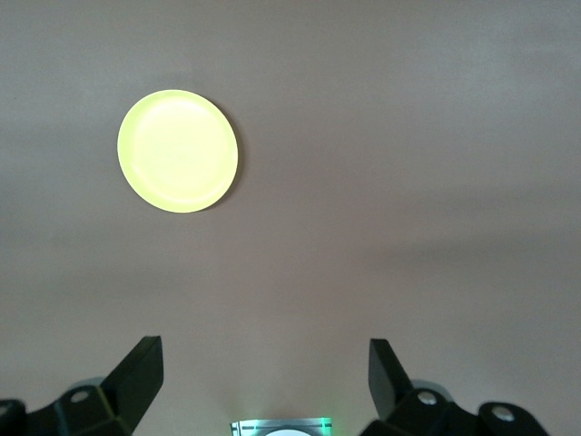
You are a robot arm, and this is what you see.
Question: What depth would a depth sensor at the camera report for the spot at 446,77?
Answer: ~51.3 cm

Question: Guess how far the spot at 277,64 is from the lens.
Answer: ~51.4 cm

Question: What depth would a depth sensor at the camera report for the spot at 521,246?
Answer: ~57.6 cm

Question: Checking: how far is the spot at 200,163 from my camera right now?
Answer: ~54.8 cm

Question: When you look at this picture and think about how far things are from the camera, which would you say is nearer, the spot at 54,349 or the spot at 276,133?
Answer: The spot at 276,133

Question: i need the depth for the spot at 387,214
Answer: ~56.8 cm

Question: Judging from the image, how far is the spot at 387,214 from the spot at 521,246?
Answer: ~23.2 cm

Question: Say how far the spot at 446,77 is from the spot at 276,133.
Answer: ~26.4 cm

